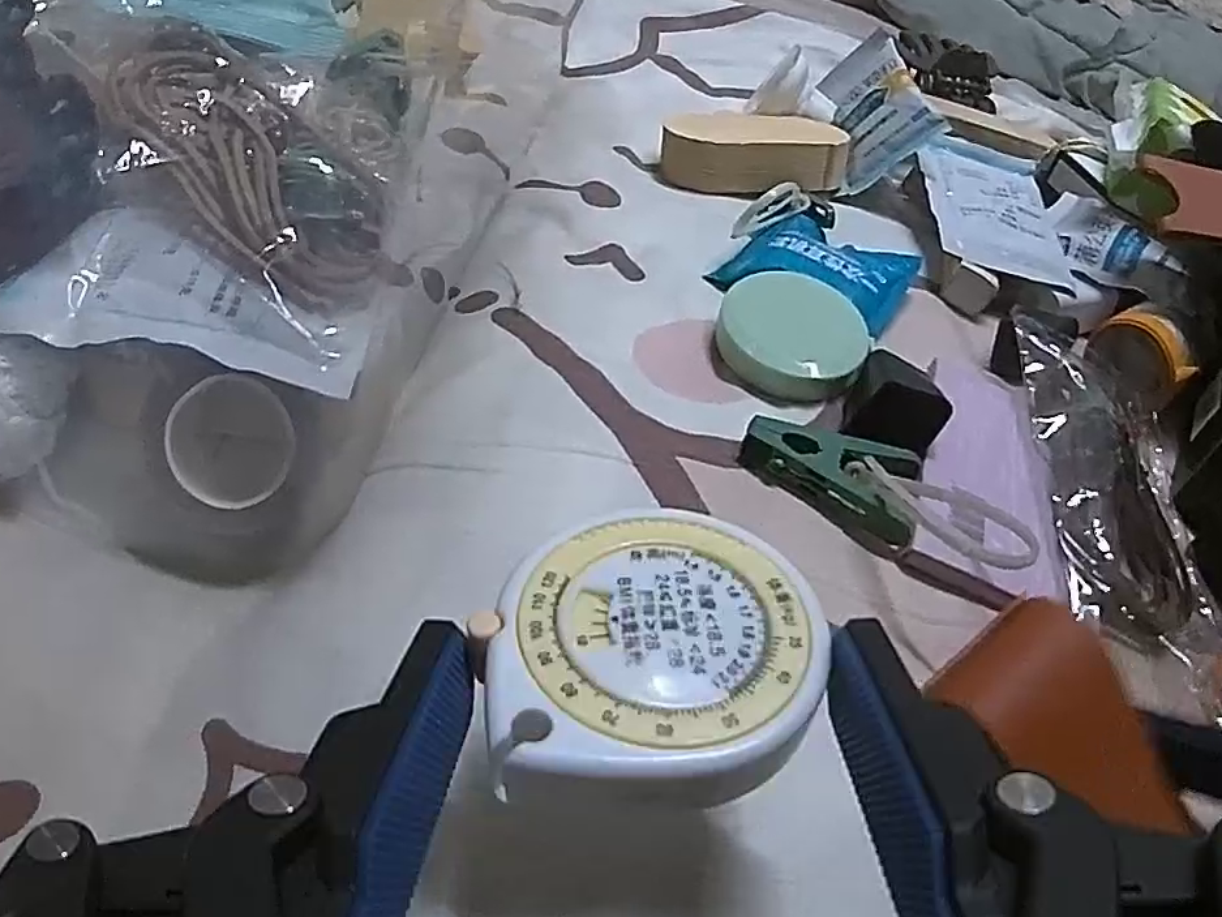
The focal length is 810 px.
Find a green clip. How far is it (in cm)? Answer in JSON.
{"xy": [798, 455], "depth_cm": 20.9}
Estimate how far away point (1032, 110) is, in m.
0.46
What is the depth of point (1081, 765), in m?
0.14
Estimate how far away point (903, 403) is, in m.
0.22
